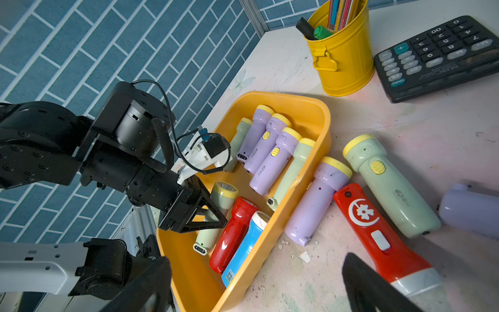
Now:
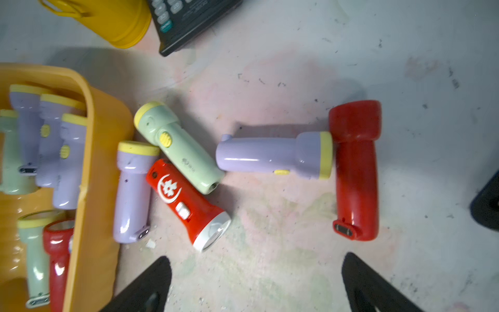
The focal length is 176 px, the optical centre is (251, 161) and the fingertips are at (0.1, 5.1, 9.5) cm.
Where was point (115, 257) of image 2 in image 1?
[271, 249]
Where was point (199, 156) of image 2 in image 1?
[413, 195]
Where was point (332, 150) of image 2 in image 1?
out of view
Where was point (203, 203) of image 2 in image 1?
[403, 245]
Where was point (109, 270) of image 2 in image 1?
[263, 258]
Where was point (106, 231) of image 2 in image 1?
[283, 222]
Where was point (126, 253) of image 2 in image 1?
[276, 252]
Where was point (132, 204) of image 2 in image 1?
[315, 210]
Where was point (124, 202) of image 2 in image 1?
[310, 205]
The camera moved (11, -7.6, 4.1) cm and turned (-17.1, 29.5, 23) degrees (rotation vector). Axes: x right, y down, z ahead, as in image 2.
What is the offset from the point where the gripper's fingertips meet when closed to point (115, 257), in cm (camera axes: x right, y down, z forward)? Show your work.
In image 1: (271, 249)
Lens distortion: small
Corrected for the turn = (271, 249) rotated by (17.1, -29.5, -23) degrees = (203, 197)
Parallax in x = 203 - 115 = 88 px
Pixels from centre = 203 - 251 = -48 px
Depth = (focal length · move right - pixels from centre · move ahead) / parallax = (176 · 11 - (-48) · 4.1) / 88 = (1936 - (-196.8)) / 88 = 2132.8 / 88 = 24.2 cm
Right of the camera ≈ -18.8 cm
Down from the camera ≈ 12.2 cm
From the fingertips = (right, down, depth) - fingertips = (-18.8, 12.2, 24.2) - (0.1, 5.1, 9.5) = (-18.9, 7.1, 14.7) cm
Between the fingers? no
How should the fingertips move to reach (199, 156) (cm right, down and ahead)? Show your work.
In image 1: (413, 195)
Lens distortion: small
Corrected for the turn = (413, 195) rotated by (17.1, -29.5, -23) degrees = (287, 105)
Parallax in x = 287 - 199 = 88 px
Pixels from centre = 287 - 251 = 36 px
Depth = (focal length · move right - pixels from centre · move ahead) / parallax = (176 · 11 - 36 · 4.1) / 88 = (1936 - 147.6) / 88 = 1788.4 / 88 = 20.3 cm
Right of the camera = (x - centre x) · depth / focal length = (199 - 251) · 20.3 / 176 = -6.0 cm
Down from the camera = (y - centre y) · depth / focal length = (156 - 161) · 20.3 / 176 = -0.6 cm
From the fingertips = (right, down, depth) - fingertips = (-6.0, -0.6, 20.3) - (0.1, 5.1, 9.5) = (-6.1, -5.7, 10.8) cm
Between the fingers? no
